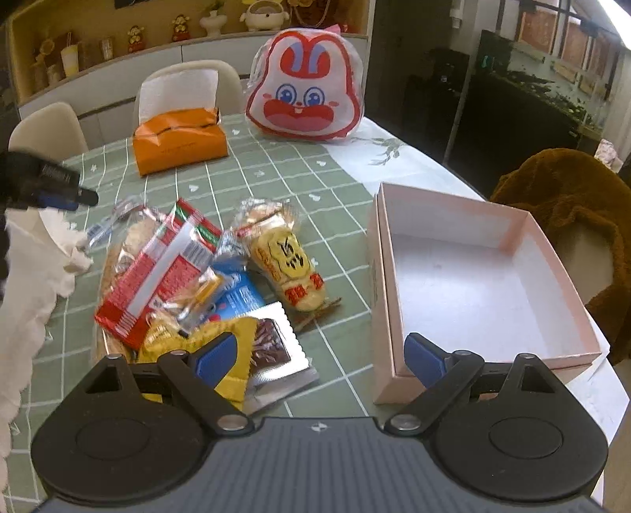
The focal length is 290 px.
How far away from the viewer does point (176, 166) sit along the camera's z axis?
42.0 centimetres

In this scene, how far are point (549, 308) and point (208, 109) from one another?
1.795 feet

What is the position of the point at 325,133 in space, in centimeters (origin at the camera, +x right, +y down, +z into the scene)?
(1.2, -23.5, 49.0)

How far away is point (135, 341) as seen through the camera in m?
0.195

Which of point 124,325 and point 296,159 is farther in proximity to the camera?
point 296,159

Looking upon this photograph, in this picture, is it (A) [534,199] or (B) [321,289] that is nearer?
(B) [321,289]

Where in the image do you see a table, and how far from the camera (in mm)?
[347, 197], 383 mm

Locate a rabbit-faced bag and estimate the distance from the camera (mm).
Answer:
(306, 87), 432 mm

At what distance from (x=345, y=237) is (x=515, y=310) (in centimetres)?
21.1

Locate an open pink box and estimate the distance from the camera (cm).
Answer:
(473, 276), 30.0 cm

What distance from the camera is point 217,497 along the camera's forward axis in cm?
3.4

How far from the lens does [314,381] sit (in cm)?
21.2

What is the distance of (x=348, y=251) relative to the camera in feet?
1.027

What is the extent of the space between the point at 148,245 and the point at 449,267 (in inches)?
11.96

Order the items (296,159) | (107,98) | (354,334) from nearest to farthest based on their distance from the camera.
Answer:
(354,334) < (296,159) < (107,98)

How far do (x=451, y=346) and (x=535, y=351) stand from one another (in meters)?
0.102

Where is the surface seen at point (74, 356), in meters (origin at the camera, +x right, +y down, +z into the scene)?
(-0.230, 0.085, 0.196)

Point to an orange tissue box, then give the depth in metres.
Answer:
(180,144), 0.397 metres

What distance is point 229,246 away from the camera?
265 millimetres

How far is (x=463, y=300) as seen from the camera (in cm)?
27.5

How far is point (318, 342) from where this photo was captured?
0.237 metres
